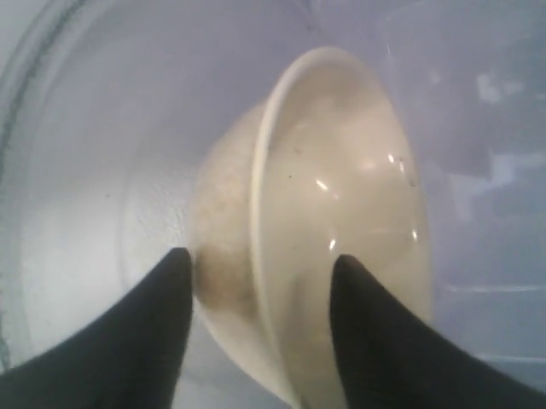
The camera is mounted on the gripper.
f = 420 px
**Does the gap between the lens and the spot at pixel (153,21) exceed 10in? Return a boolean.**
False

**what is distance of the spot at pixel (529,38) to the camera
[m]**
About 0.265m.

